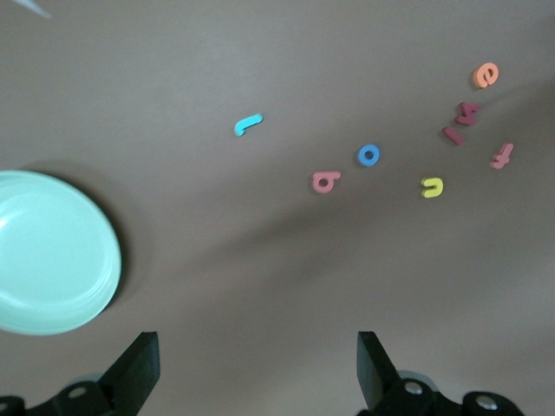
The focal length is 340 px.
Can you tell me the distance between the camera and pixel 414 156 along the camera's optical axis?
0.411 meters

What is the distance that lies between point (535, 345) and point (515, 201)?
0.235 m

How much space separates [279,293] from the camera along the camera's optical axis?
44.4 cm

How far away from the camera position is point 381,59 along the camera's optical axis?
1.243 feet

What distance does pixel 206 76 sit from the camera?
37.0 centimetres

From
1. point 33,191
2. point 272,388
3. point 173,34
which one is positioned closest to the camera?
point 173,34

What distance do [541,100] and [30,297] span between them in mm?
672

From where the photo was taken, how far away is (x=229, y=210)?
0.411m

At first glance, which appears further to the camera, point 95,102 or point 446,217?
point 446,217

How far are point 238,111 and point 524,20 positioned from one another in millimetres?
340

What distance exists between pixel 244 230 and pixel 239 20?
236mm

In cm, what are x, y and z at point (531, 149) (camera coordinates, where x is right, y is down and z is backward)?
(31.7, -7.9, -42.0)

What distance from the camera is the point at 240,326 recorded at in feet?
1.484

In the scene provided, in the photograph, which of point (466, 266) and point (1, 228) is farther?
point (466, 266)

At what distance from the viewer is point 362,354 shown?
5.46 inches

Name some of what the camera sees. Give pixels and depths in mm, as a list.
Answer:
- pale mint-green round plate (52, 251): 402 mm

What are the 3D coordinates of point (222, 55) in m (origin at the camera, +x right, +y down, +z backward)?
(-0.063, -0.171, -0.366)

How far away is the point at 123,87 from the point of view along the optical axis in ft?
1.203
